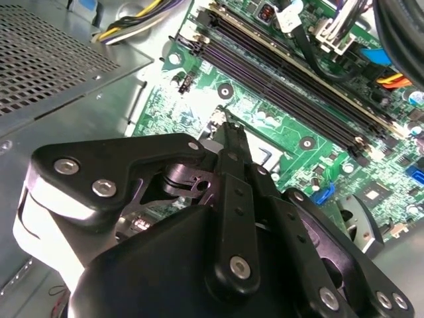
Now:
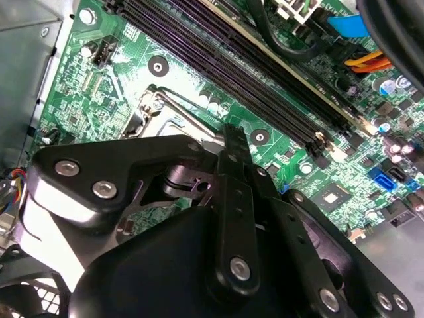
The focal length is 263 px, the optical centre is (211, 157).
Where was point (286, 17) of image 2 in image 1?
[328, 51]
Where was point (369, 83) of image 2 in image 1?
[399, 95]
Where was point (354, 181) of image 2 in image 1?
[393, 179]
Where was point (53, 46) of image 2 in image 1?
[145, 81]
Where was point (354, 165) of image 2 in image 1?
[392, 164]
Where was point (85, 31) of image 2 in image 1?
[172, 69]
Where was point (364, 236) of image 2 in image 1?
[406, 230]
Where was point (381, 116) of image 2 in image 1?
[413, 121]
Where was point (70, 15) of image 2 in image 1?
[160, 58]
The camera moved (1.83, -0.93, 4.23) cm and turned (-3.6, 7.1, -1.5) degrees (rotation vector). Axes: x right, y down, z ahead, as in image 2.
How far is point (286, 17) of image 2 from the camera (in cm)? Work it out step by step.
Same point in image 1: (328, 51)
Lens distortion: small
With the camera's turn undone = (328, 51) rotated by (3.6, -7.1, 1.5) degrees = (296, 39)
Shift in y = 39 - 17 = 22 px
Pixels from centre = 39 - 157 = -118 px
Depth = (focal length * move down - pixels from centre * move ahead) / shift = (263 * (-0.93) - (-118) * 4.23) / 22 = (-244.59 - (-499.14)) / 22 = 254.55 / 22 = 11.6 cm
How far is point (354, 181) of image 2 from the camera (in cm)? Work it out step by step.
Same point in image 1: (393, 179)
Lens distortion: small
With the camera's turn undone = (393, 179) rotated by (3.6, -7.1, 1.5) degrees = (347, 165)
Shift in y = 165 - 181 = -16 px
Pixels from centre = 165 - 157 = 8 px
Depth = (focal length * move down - pixels from centre * move ahead) / shift = (263 * (-0.93) - 8 * 4.23) / (-16) = (-244.59 - 33.84) / (-16) = -278.43 / (-16) = 17.4 cm
